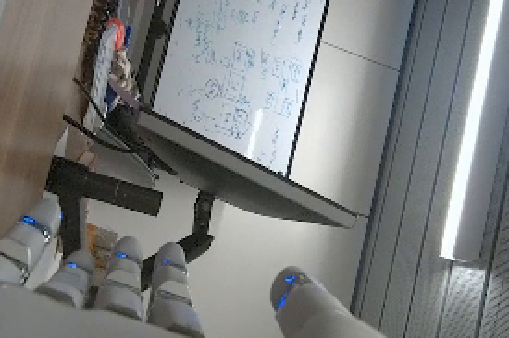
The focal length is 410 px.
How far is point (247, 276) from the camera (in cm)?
239.4
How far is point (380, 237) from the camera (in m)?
2.37
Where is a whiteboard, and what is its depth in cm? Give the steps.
Position in the image: (237, 63)
Opposite edges: (173, 28), (312, 65)
Size in pixels = sqrt((312 - 173)^2 + (65 - 28)^2) = 144 px
True size ≈ 76.0 cm
Depth = focal length * true size / size in pixels = 410 * 76.0 / 144 = 216.4 cm
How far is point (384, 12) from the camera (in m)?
2.54
